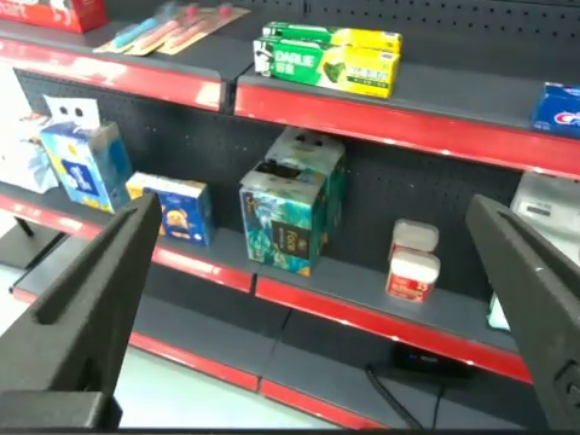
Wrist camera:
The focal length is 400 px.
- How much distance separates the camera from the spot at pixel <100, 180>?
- 90.2 centimeters
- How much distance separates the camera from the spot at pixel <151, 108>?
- 95.0 centimeters
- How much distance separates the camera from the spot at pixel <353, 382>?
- 100.7 centimeters
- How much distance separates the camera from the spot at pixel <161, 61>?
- 57.2 centimeters
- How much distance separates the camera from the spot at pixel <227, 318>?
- 115.6 centimeters
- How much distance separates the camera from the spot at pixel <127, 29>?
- 66.0 centimeters
